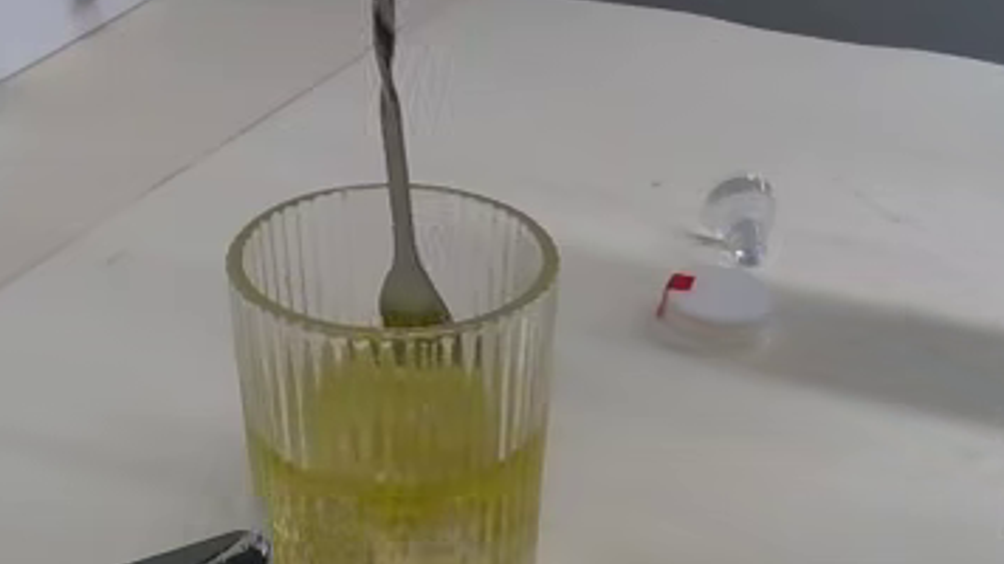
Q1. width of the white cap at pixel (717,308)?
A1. approx. 0.039 m

